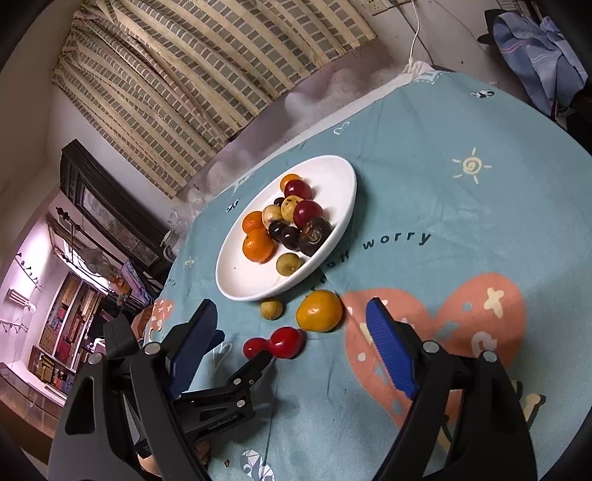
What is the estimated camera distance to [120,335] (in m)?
0.118

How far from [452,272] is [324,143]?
383 millimetres

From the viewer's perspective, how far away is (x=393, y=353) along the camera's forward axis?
3.11 inches

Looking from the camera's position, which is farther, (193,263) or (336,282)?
(193,263)

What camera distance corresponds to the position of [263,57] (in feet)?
2.221

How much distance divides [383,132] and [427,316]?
0.291m

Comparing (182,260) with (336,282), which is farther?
(182,260)

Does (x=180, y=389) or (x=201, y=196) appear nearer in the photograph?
(x=180, y=389)

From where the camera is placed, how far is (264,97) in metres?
0.807

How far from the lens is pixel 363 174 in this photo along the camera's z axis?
28.5 centimetres

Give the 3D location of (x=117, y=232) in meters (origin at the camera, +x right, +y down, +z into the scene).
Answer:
(-1.453, -0.081, 1.468)

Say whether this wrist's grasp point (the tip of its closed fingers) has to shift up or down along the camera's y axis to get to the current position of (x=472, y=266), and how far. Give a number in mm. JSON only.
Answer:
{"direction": "up", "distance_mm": 19}

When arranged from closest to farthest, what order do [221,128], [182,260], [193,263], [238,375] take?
1. [238,375]
2. [193,263]
3. [182,260]
4. [221,128]

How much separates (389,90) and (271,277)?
46.9 centimetres

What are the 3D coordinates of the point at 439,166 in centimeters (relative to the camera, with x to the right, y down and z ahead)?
(15.7, -8.1, 19.9)

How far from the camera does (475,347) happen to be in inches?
3.91

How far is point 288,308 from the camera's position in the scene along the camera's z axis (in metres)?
0.245

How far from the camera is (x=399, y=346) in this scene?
0.247 feet

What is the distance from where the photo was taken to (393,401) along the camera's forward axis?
118 millimetres

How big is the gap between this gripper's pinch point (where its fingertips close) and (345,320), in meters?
0.082

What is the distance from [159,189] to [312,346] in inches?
57.45

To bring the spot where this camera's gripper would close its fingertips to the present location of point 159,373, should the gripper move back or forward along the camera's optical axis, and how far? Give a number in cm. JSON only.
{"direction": "back", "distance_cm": 6.7}

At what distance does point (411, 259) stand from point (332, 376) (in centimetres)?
12.0

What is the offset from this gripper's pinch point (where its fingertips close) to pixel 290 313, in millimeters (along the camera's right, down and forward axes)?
(-4, 41, 109)

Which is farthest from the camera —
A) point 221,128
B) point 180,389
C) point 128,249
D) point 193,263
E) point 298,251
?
point 128,249

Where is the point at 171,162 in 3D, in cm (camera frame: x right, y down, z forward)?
(-69.7, -45.5, 110.8)

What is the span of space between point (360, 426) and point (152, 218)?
6.038 ft
